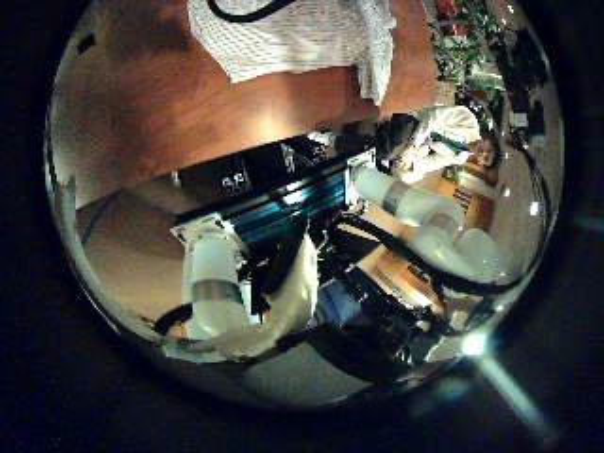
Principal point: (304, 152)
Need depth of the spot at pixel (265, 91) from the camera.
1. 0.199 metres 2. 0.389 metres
1

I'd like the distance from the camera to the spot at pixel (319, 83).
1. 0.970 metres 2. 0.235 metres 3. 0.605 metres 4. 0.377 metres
2

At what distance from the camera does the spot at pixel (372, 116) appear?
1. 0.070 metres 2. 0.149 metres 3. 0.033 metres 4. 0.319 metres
4

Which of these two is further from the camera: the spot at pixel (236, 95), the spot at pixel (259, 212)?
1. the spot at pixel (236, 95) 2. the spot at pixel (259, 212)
2

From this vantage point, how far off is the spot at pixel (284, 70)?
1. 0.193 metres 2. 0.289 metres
1

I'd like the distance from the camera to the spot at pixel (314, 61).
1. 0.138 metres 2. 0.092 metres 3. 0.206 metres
3

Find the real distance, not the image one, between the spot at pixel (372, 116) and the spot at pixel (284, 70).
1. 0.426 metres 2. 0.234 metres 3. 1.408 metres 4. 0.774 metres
2

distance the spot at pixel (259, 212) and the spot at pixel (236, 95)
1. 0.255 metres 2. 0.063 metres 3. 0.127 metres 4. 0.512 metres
1

